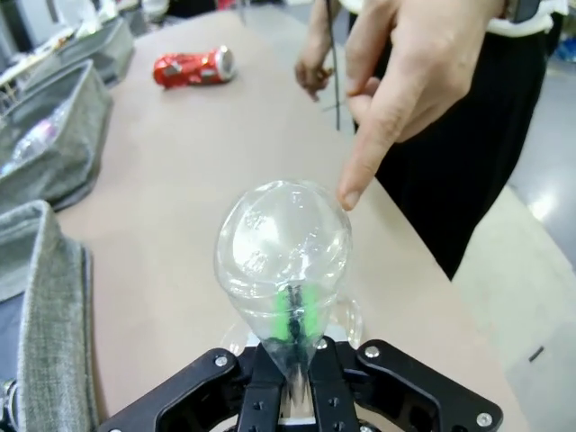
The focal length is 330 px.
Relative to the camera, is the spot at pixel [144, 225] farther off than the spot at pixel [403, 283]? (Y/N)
Y.

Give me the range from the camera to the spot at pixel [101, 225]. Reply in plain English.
It's about 30.0 centimetres away.

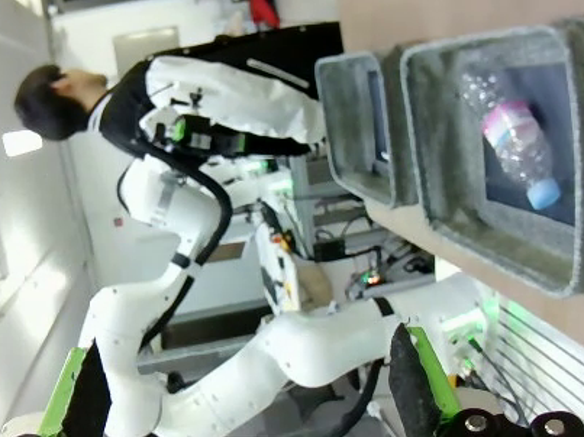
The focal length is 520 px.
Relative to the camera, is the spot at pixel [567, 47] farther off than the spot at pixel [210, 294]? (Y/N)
N.

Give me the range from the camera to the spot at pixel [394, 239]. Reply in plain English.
It's about 259.9 centimetres away.

